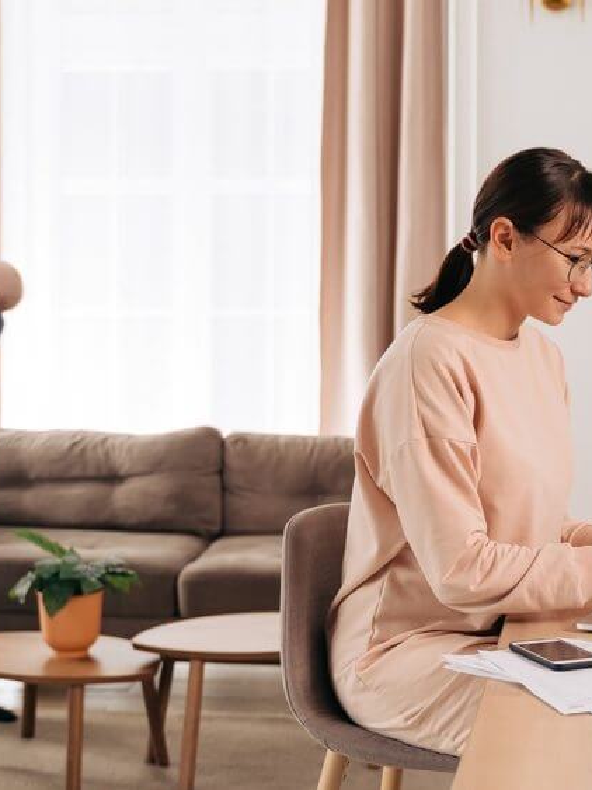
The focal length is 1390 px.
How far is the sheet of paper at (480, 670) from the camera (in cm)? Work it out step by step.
Endpoints: (444, 662), (514, 676)
Actual size: about 7.2 cm
Size in the image = sqrt((514 - 444)^2 + (676 - 662)^2) = 71 px
Distance = focal length * actual size / size in the image = 1390 * 7.2 / 71 = 141.0 cm
